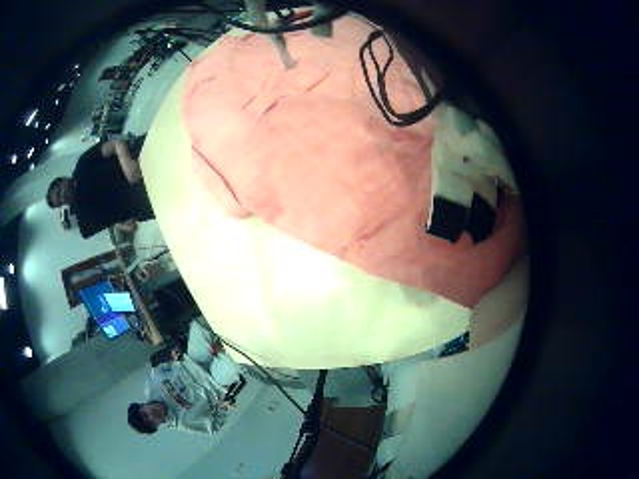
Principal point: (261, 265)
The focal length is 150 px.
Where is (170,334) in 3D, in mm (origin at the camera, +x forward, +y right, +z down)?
(1701, -1213, 926)

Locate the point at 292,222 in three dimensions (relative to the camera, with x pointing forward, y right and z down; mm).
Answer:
(152, 33, -45)

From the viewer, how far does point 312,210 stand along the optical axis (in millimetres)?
137

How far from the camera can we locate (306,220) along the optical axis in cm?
14.3

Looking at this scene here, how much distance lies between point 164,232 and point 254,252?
0.304 m

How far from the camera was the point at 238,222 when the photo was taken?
22.1 cm

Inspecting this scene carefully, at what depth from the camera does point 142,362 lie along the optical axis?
146.9 cm

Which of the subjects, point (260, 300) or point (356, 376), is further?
point (356, 376)

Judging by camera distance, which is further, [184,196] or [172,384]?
[172,384]

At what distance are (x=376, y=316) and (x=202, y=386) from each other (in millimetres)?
1196

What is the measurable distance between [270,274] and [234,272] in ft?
0.239

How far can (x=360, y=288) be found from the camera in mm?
158

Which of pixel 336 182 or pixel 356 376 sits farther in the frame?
pixel 356 376

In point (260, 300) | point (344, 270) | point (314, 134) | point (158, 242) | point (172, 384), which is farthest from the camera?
point (158, 242)

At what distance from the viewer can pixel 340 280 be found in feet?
0.552

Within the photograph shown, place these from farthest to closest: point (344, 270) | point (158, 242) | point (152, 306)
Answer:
point (158, 242) > point (152, 306) > point (344, 270)

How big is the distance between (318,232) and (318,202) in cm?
2.9

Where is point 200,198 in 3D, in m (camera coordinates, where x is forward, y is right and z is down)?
(0.248, -0.111, -0.123)

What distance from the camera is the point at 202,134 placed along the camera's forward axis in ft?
0.548

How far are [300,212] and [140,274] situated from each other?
10.004ft

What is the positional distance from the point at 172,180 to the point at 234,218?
0.210m

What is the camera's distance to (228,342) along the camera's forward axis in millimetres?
365

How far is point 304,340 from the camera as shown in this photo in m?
0.227
